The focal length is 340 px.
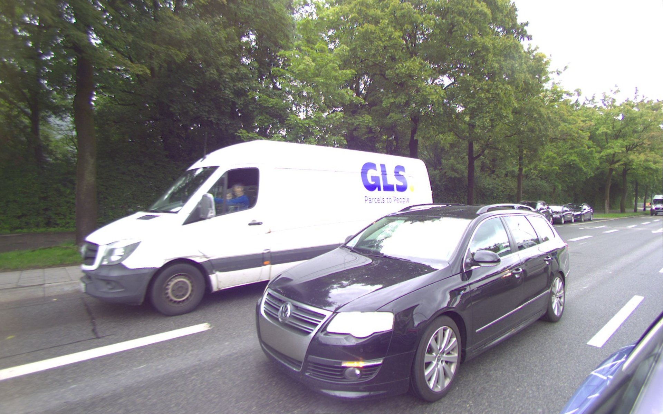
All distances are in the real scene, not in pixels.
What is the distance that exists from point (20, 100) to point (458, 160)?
29.5 metres

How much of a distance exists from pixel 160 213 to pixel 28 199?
36.2 ft

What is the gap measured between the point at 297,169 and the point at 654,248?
12.2m

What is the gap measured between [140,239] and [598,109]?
43806mm

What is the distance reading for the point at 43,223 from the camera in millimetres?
13687

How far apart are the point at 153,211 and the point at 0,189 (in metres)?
11.4

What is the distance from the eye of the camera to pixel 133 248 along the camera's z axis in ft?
14.7

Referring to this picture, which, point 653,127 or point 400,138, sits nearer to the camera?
point 400,138

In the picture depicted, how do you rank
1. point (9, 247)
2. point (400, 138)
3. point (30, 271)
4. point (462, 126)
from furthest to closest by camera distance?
point (400, 138)
point (462, 126)
point (9, 247)
point (30, 271)

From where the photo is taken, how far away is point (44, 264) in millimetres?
7790

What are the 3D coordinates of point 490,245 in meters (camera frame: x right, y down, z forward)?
(1.87, 0.47, 3.91)

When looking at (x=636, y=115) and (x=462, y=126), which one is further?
(x=636, y=115)

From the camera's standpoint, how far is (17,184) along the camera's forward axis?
1211 cm

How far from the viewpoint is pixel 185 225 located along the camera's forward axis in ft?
15.6

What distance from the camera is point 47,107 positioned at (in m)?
14.5

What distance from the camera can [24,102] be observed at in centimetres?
1434

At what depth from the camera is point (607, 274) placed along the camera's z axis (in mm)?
7000

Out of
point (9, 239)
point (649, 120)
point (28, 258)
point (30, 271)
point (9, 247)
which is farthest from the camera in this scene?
point (649, 120)

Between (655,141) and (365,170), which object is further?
(655,141)

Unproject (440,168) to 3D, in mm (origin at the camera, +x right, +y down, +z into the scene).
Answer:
(11776, -3496, 35555)

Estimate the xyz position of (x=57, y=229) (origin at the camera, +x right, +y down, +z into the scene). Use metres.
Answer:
(-9.96, 0.93, 12.66)

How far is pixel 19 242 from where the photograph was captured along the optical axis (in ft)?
33.8

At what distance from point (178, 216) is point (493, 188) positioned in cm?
3633
